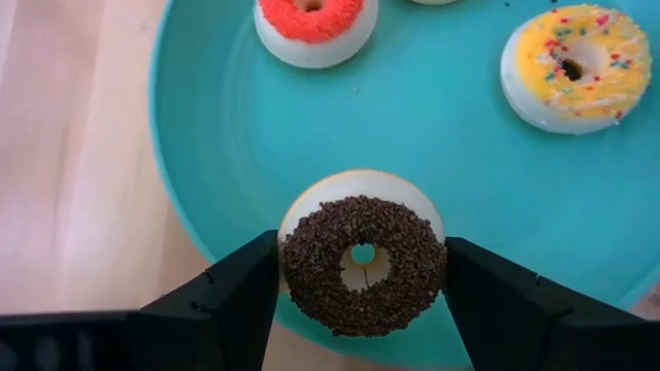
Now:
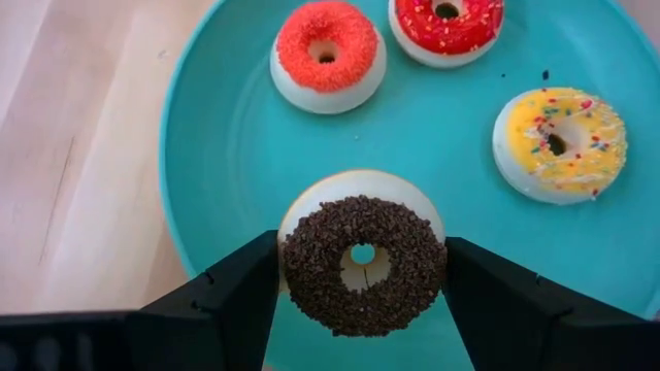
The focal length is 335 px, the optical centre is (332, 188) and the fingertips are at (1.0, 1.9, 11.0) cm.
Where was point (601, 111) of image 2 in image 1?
[620, 25]
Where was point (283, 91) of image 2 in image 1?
[270, 47]
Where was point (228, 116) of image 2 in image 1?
[218, 83]
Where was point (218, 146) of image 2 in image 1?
[212, 116]
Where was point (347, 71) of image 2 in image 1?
[336, 17]
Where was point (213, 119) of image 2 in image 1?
[204, 86]
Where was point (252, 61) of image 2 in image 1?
[235, 20]
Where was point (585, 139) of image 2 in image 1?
[603, 59]
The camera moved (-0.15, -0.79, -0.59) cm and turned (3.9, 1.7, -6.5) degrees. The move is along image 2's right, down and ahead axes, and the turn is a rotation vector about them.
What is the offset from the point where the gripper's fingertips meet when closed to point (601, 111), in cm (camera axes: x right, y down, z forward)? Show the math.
In image 1: (620, 25)
Lens distortion: small
Without the rotation = (620, 25) rotated by (-3.9, -1.7, 6.5) degrees = (610, 87)
Disparity in y = 87 - 111 = -24 px
Pixels from centre = 87 - 188 = -101 px
Depth = (focal length * move down - pixels from centre * move ahead) / disparity = (335 * (-0.79) - (-101) * (-0.59)) / (-24) = (-264.65 - 59.59) / (-24) = -324.24 / (-24) = 13.5 cm
Right of the camera ~ 11.0 cm
Down from the camera ~ -3.1 cm
Offset = (right, down, depth) - fingertips = (11.0, -3.1, 13.5) - (1.0, 1.9, 11.0) = (10.0, -5.0, 2.5) cm
Would closing now pinch that exact spot? no
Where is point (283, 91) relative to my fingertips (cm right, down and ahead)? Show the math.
In image 1: (270, 47)
Lens distortion: small
Without the rotation = (270, 47) rotated by (-3.9, -1.7, 6.5) degrees = (276, 66)
Disparity in y = 66 - 91 = -25 px
Pixels from centre = 66 - 188 = -122 px
Depth = (focal length * move down - pixels from centre * move ahead) / disparity = (335 * (-0.79) - (-122) * (-0.59)) / (-25) = (-264.65 - 71.98) / (-25) = -336.63 / (-25) = 13.5 cm
Right of the camera = (x - centre x) * depth / focal length = (283 - 332) * 13.5 / 335 = -2.0 cm
Down from the camera = (y - centre y) * depth / focal length = (91 - 188) * 13.5 / 335 = -3.9 cm
Offset = (right, down, depth) - fingertips = (-2.0, -3.9, 13.5) - (1.0, 1.9, 11.0) = (-3.0, -5.8, 2.5) cm
Would closing now pinch that exact spot? no
